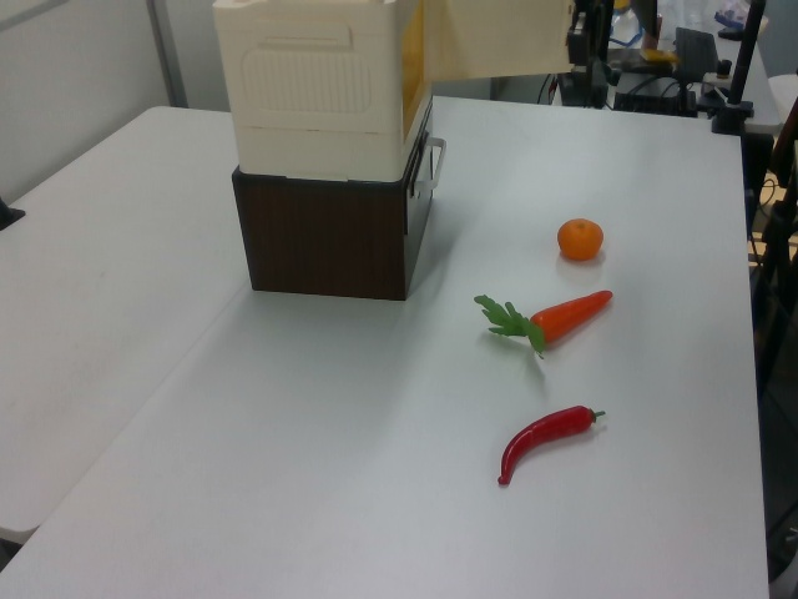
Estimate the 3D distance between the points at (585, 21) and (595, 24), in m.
0.03
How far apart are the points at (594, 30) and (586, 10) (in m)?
0.04
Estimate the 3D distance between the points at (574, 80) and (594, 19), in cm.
9.2
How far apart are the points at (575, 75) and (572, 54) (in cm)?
4.3
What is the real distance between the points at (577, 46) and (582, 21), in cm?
3.2
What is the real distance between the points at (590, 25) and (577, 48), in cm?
3.5
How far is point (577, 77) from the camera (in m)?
1.09
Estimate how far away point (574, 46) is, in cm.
103.9
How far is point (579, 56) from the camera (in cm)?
106.1
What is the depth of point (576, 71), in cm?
109.1
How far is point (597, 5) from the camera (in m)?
1.06
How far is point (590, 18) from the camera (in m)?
1.03
